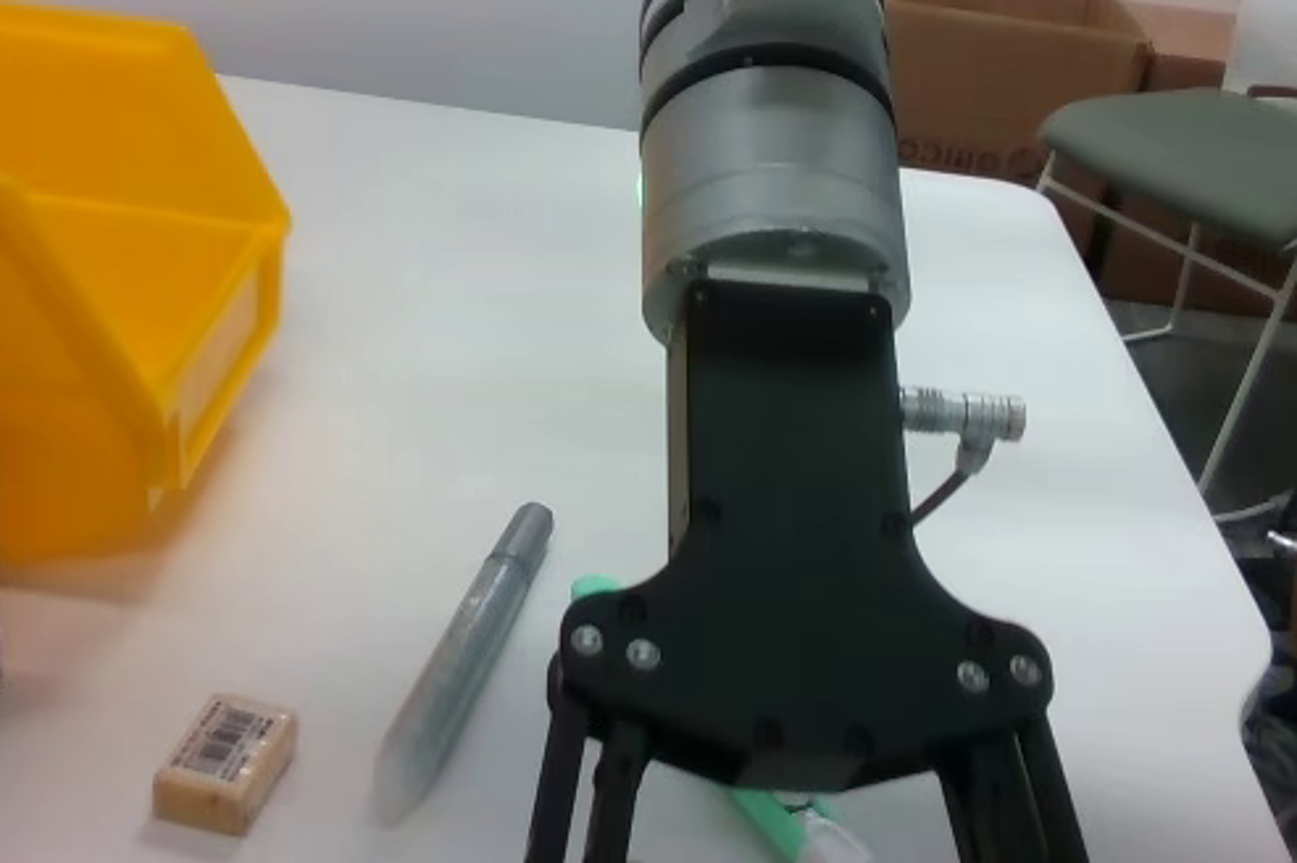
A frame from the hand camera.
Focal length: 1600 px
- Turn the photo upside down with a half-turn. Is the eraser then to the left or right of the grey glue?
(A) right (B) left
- (A) right
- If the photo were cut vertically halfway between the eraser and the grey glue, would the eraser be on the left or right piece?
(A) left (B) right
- (A) left
